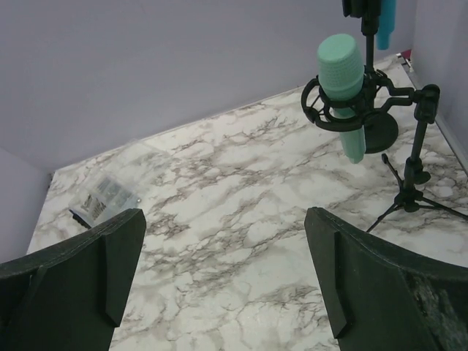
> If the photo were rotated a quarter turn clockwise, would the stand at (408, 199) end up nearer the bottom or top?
bottom
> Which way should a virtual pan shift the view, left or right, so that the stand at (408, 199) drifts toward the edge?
left
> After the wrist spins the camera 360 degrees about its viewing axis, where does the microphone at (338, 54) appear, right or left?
right
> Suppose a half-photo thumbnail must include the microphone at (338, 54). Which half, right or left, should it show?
right
